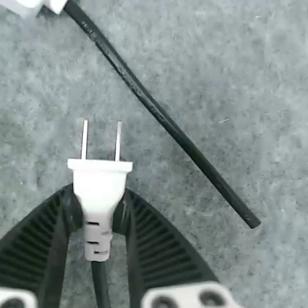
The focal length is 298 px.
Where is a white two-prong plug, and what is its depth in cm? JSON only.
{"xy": [99, 184], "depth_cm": 11.5}
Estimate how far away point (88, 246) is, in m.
0.123
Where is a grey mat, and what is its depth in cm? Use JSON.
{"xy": [245, 69], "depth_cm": 15.8}
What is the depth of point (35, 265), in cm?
8.4
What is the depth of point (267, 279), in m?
0.163
